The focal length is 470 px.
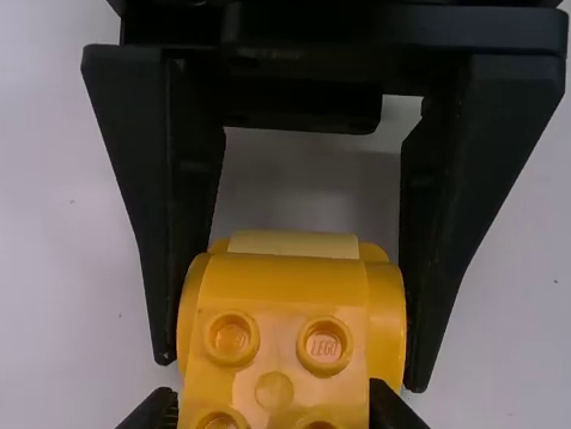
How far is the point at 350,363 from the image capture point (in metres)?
0.09

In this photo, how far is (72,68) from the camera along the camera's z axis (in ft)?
0.65

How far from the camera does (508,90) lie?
0.10m

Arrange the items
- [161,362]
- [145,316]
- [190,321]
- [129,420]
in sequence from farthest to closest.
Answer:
[145,316] → [161,362] → [190,321] → [129,420]

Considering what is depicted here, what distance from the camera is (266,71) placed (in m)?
0.11

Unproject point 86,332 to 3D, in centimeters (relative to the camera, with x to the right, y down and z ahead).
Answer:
(-6.3, 3.7, 14.2)

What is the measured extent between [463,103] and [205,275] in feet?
0.21

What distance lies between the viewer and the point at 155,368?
0.448 ft

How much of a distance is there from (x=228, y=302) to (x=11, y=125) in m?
0.14

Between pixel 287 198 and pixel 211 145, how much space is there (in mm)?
42

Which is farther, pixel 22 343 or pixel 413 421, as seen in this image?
pixel 22 343

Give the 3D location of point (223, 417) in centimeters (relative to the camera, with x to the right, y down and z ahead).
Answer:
(-1.1, 3.7, 8.2)

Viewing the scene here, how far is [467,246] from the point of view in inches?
4.22

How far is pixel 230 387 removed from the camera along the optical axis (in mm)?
85

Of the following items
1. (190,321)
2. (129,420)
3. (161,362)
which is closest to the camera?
(129,420)

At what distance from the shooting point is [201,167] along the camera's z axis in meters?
0.12

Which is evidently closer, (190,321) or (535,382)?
(190,321)

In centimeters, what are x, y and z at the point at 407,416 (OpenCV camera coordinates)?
(2.0, 3.3, 7.5)

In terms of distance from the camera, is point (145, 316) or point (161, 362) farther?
point (145, 316)

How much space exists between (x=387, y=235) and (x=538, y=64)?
7.2cm

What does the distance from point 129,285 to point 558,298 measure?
135 mm

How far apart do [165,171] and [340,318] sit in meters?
0.05

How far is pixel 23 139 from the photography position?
18.0 centimetres
